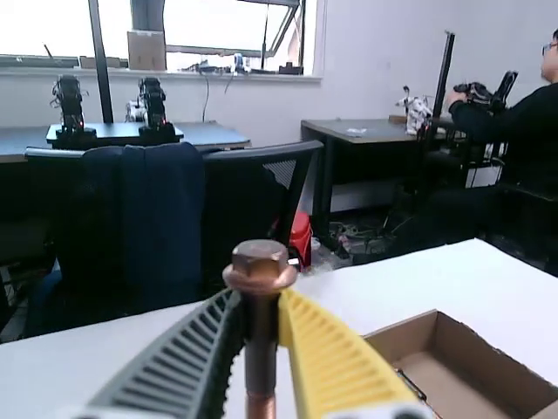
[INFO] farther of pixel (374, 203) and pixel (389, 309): Pixel (374, 203)
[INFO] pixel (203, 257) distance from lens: 28 in
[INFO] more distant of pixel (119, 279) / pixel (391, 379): Pixel (119, 279)
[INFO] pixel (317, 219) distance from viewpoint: 87 in
